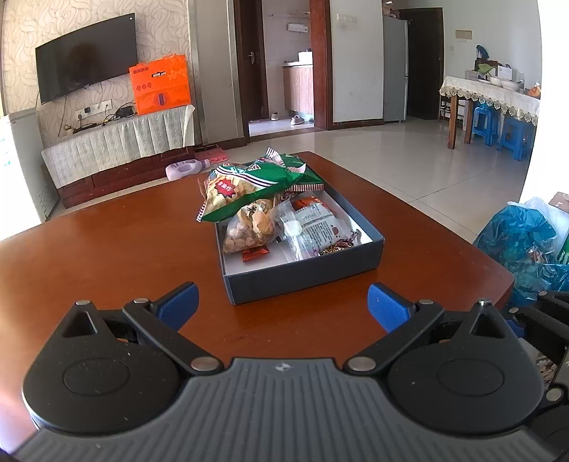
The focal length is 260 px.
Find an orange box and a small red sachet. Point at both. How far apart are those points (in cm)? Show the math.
Orange box: pixel (160, 85), depth ≈ 150.4 cm
Small red sachet: pixel (255, 253), depth ≈ 30.0 cm
Difference in the image plane ≈ 128.4 cm
Depth difference = 150.4 - 30.0 = 120.4 cm
Straight-line distance = sqrt(difference in the image plane^2 + depth difference^2) = sqrt(128.4^2 + 120.4^2) = 176.0 cm
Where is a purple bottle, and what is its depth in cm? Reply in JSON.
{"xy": [186, 168], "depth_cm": 176.4}
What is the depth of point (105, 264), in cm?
31.1
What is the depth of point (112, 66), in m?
1.51
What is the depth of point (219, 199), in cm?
28.3
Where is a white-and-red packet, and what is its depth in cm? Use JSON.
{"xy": [320, 227], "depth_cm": 30.2}
